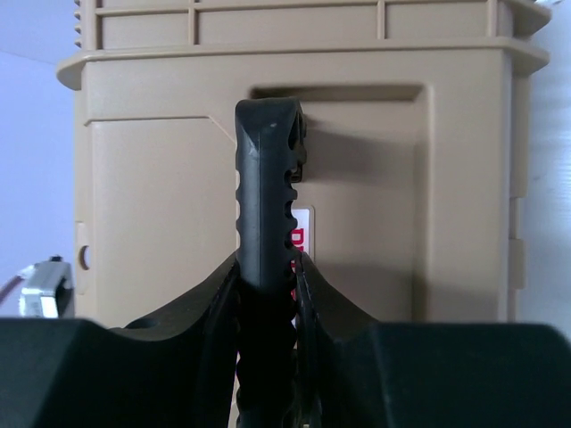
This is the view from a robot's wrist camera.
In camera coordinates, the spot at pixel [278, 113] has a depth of 11.7 centimeters.
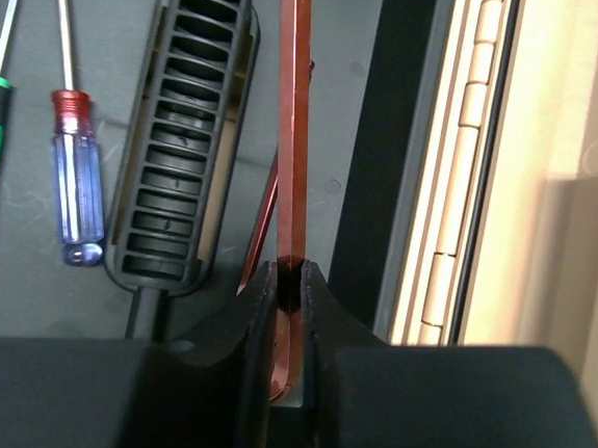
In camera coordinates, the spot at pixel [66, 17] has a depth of 17.6 centimeters.
